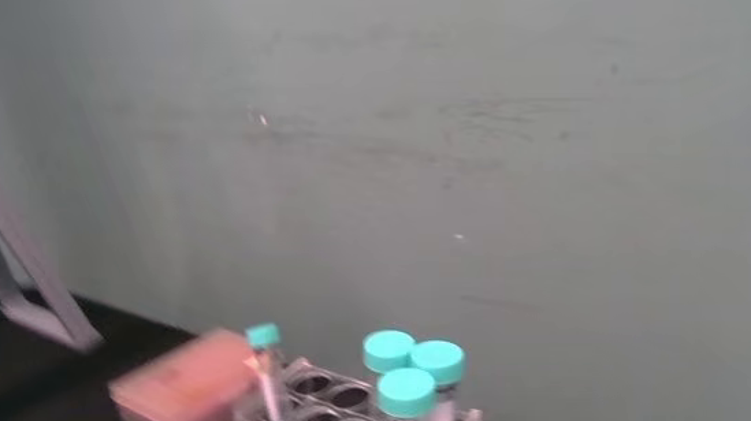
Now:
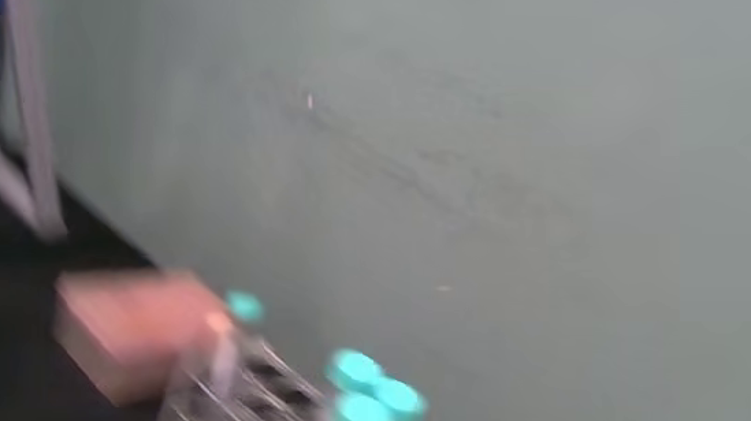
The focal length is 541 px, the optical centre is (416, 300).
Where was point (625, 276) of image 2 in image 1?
[604, 199]
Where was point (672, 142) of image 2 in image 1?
[629, 50]
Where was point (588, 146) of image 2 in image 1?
[544, 71]
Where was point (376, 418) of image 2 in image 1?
moved
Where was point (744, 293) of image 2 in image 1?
[727, 193]
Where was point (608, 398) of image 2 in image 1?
[607, 327]
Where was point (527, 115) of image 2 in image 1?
[476, 50]
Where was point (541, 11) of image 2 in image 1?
out of view
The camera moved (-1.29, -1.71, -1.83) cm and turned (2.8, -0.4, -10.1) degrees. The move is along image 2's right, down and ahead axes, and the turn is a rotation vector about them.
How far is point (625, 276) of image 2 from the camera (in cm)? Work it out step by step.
Same point in image 1: (604, 199)
Lens distortion: small
Without the rotation = (604, 199) rotated by (-2.8, 0.4, 10.1) degrees = (619, 260)
Shift in y = 260 - 276 = -16 px
Pixels from centre = 260 - 300 = -40 px
Depth = (focal length × move down - pixels from centre × move ahead) / shift = (541 × (-1.71) - (-40) × (-1.83)) / (-16) = (-925.11 - 73.2) / (-16) = -998.31 / (-16) = 62.4 cm
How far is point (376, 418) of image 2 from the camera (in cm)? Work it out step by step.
Same point in image 1: it moved, so can't triangulate
Estimated depth ≈ 33.9 cm
